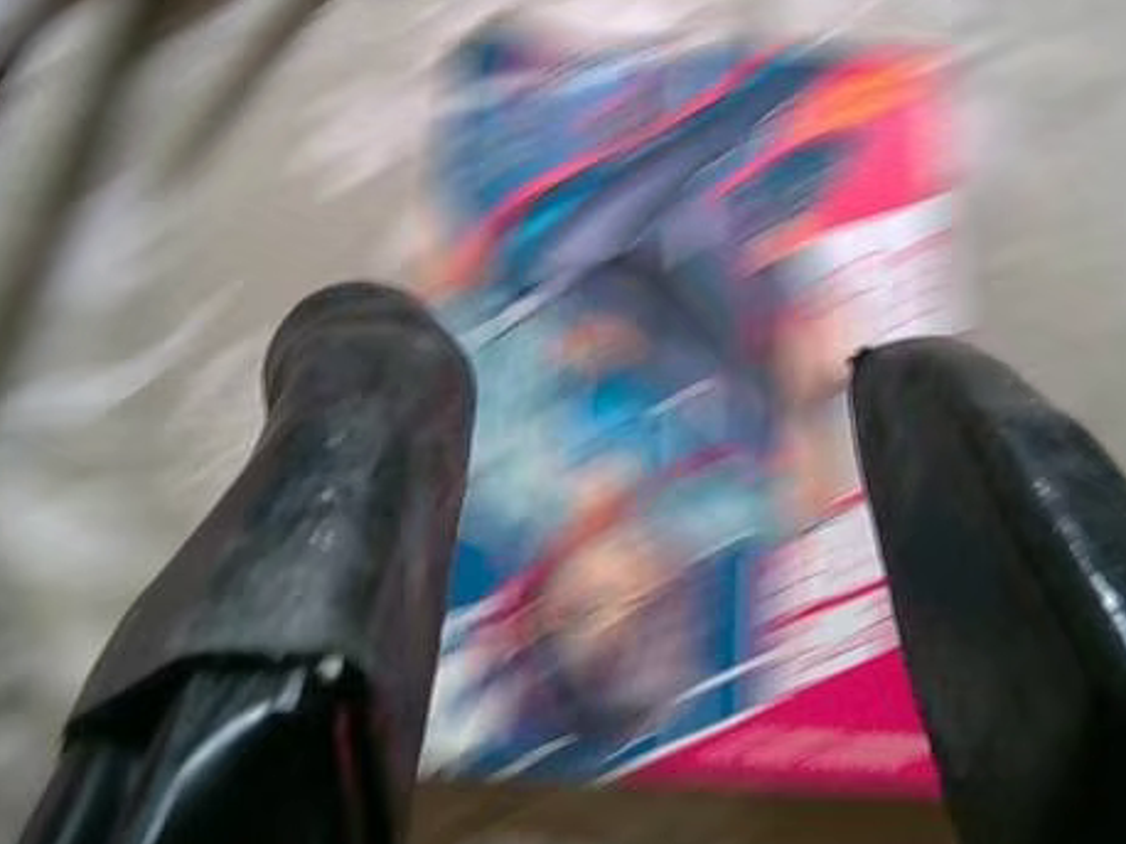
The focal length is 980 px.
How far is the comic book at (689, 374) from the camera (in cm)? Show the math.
Real span: about 20.9 cm
Edges: (674, 784), (701, 49)
Apparent span = sqrt((701 - 674)^2 + (784 - 49)^2) = 735 px
Distance = focal length * real span / apparent span = 980 * 20.9 / 735 = 27.9 cm
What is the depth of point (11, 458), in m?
0.268
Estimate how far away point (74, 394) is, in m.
0.277
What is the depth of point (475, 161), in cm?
29.2
